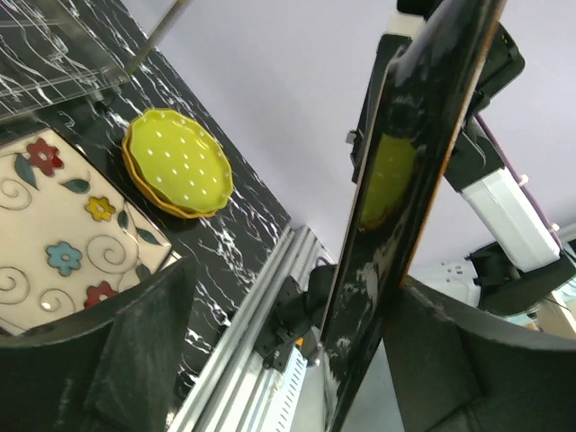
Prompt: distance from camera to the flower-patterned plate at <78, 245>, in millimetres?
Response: I'd estimate 376mm.

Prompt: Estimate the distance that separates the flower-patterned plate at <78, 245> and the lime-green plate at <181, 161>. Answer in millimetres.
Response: Just about 255mm.

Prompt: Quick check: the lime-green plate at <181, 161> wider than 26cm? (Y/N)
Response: N

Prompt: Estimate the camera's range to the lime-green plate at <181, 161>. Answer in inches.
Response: Roughly 23.3in.

